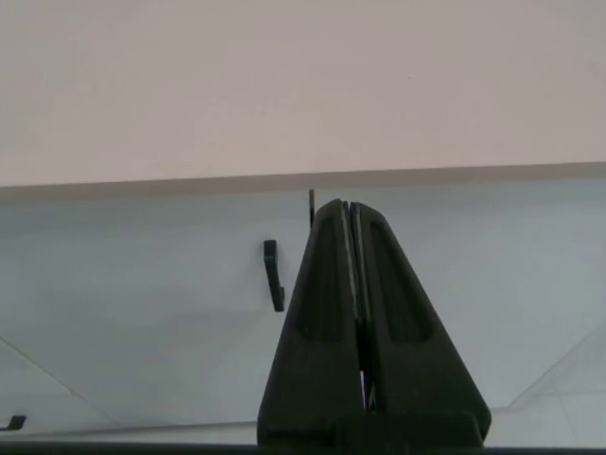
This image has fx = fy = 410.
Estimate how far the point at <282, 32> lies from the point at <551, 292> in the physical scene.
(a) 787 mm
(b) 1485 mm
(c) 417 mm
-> (c)
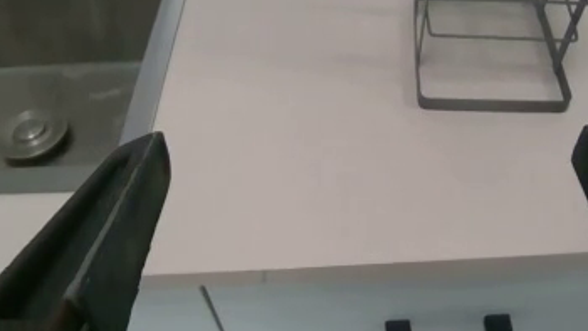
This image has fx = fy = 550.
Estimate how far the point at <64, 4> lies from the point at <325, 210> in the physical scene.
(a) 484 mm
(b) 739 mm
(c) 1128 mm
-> (a)
